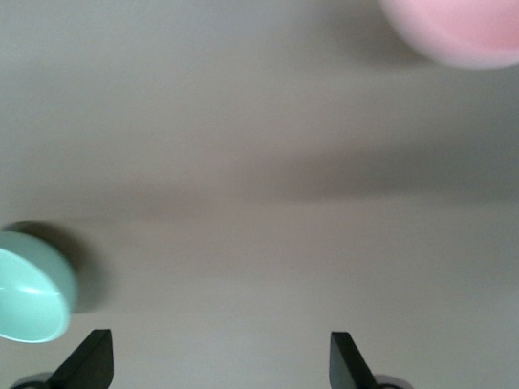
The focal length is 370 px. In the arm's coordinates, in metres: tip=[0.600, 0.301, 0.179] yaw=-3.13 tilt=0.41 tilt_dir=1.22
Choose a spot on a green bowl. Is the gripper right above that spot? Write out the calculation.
Green bowl: at (9, 280)
Where the gripper would land: (266, 174)
Error right in the image ~ -0.283 m
Error up in the image ~ -0.136 m
Image right, in the arm's axes = (cos(yaw), sin(yaw)) = (cos(-3.13), sin(-3.13)) = (-1.000, -0.012)
Image up, in the arm's axes = (-sin(yaw), cos(yaw)) = (0.012, -1.000)
Move = error right * image right + error up * image up = -0.283 * (-1.000, -0.012) + (-0.136) * (0.012, -1.000) = (0.281, 0.139) m
Target = tip + move = (0.600, 0.301) + (0.281, 0.139) = (0.881, 0.440) m
Length of the move = sqrt(0.281**2 + 0.139**2) = 0.313 m
Lined up (within 0.02 m)? 0.313 >= 0.02, so no
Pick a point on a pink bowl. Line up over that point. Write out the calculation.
Pink bowl: at (471, 21)
Where the gripper would land: (266, 174)
Error right in the image ~ 0.125 m
Error up in the image ~ 0.121 m
Image right, in the arm's axes = (cos(yaw), sin(yaw)) = (cos(-3.13), sin(-3.13)) = (-1.000, -0.012)
Image up, in the arm's axes = (-sin(yaw), cos(yaw)) = (0.012, -1.000)
Move = error right * image right + error up * image up = 0.125 * (-1.000, -0.012) + 0.121 * (0.012, -1.000) = (-0.124, -0.122) m
Target = tip + move = (0.600, 0.301) + (-0.124, -0.122) = (0.476, 0.179) m
Length of the move = sqrt((-0.124)**2 + (-0.122)**2) = 0.174 m
Lined up before moving (within 0.02 m)? 0.174 >= 0.02, so no
